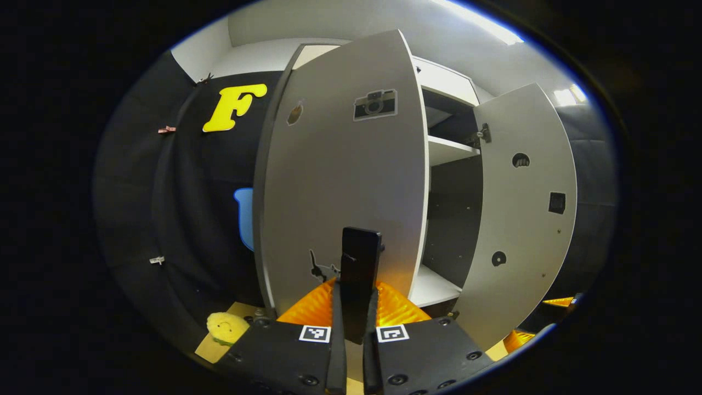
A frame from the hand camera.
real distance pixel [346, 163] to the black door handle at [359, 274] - 4.4 in
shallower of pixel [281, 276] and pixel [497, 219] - pixel [281, 276]
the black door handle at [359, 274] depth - 4.3 in
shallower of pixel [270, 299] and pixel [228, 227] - pixel [270, 299]
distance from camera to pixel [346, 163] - 6.4 in
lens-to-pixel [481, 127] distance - 12.7 in
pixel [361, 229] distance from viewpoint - 4.4 in
